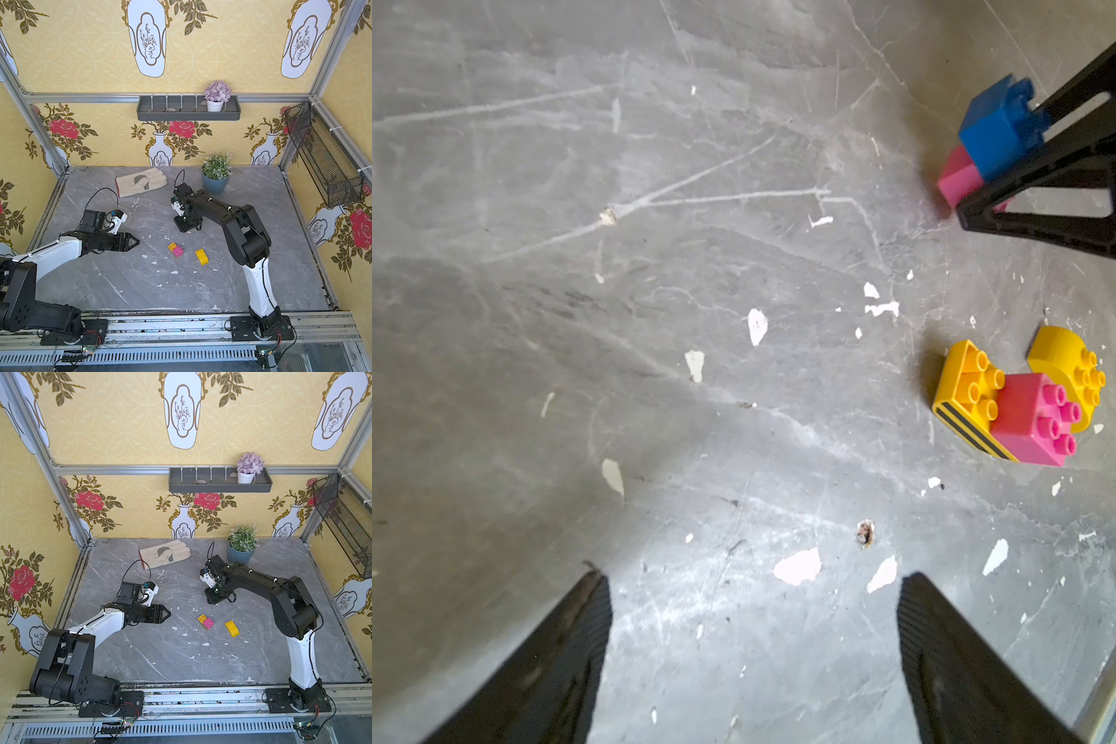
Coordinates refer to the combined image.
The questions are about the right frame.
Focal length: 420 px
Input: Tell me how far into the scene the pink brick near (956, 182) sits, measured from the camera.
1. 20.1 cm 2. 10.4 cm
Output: 1
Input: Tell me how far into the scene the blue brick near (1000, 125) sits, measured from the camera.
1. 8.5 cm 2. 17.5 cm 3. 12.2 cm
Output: 2
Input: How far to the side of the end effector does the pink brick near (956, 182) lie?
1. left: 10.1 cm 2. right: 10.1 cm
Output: 2
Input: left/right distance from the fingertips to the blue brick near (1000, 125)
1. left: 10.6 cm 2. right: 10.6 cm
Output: 2
